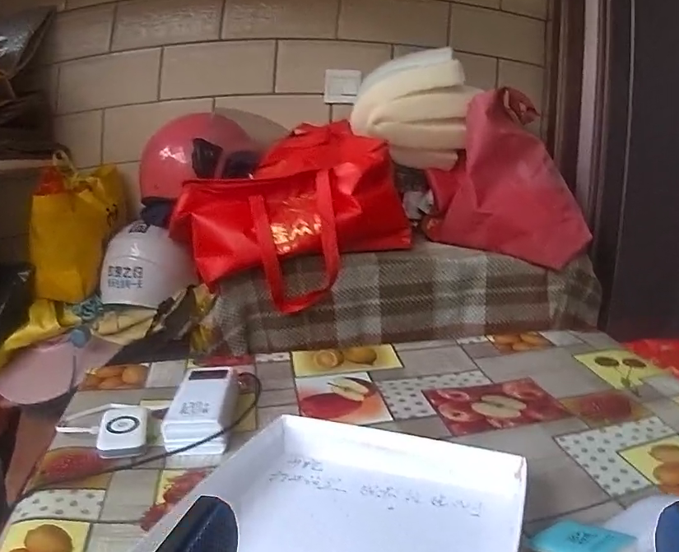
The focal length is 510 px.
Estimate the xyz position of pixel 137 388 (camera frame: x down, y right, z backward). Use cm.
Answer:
(14.2, -28.6, -65.4)

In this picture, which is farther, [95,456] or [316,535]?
[95,456]

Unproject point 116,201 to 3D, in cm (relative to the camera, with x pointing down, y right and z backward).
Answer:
(-17.3, -47.8, -100.3)

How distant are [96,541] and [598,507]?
1.503ft

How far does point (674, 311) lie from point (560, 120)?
1.666 ft

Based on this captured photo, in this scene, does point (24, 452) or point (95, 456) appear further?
point (24, 452)

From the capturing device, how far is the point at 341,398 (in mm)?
628

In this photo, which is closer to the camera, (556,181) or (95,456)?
(95,456)

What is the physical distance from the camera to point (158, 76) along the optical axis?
1.09 m

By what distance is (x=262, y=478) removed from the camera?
1.499ft

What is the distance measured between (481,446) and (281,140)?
696mm

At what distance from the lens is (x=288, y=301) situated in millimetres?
875

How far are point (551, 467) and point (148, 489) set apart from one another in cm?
40.8

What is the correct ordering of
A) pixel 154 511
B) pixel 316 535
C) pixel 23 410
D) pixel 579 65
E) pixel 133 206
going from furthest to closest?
pixel 133 206 → pixel 579 65 → pixel 23 410 → pixel 154 511 → pixel 316 535

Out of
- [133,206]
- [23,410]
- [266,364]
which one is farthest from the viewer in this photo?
[133,206]

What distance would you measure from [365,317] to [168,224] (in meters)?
0.42

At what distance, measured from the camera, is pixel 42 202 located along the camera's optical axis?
826 mm

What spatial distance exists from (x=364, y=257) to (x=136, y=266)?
44.0 centimetres

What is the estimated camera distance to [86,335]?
2.874 ft

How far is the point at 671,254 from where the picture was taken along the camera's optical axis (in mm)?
927

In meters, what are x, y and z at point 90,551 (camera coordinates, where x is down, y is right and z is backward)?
(0.215, -0.225, -0.347)

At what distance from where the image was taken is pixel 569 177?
3.431 feet

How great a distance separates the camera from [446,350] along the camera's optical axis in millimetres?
768
